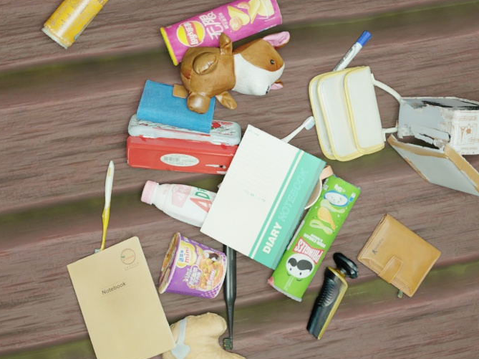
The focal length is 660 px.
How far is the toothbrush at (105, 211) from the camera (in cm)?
119.8
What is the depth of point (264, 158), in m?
1.209
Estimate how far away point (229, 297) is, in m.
1.206
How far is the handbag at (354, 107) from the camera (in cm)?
121.8
